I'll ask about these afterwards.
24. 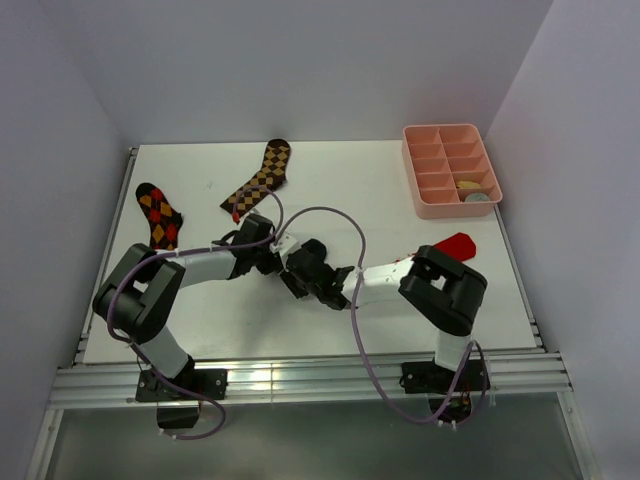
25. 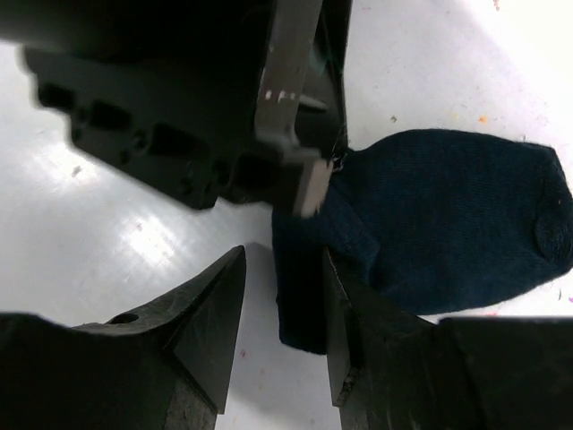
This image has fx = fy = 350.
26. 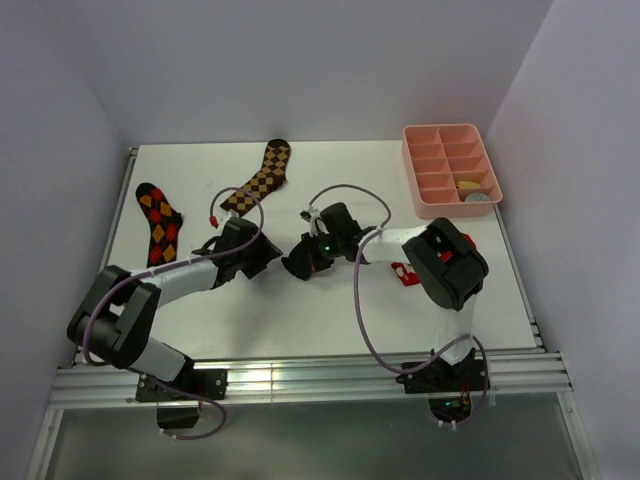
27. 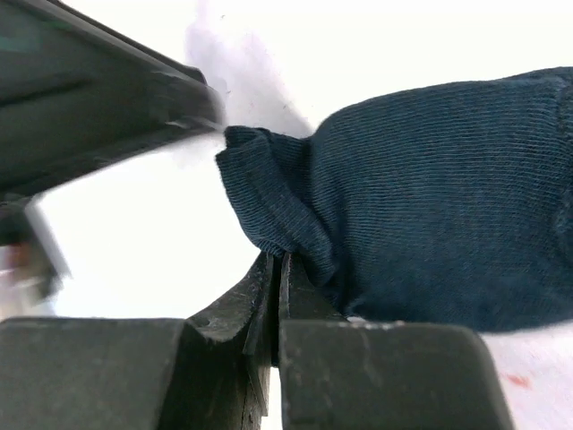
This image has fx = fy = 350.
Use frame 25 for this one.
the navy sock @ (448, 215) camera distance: 6 inches.
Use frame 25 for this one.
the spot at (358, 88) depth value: 6 inches.
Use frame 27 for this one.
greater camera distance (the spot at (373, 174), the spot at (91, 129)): The spot at (373, 174).
